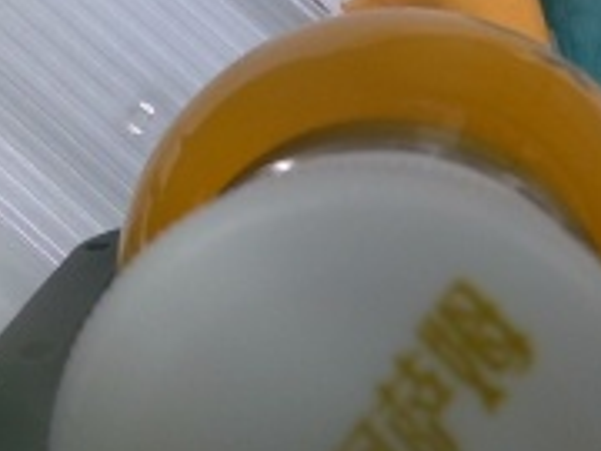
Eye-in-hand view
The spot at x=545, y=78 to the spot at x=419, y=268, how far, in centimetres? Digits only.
3.2

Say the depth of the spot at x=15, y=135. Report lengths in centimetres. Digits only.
30.8

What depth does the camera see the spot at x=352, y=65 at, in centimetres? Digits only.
7.7

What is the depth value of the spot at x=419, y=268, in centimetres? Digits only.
5.5

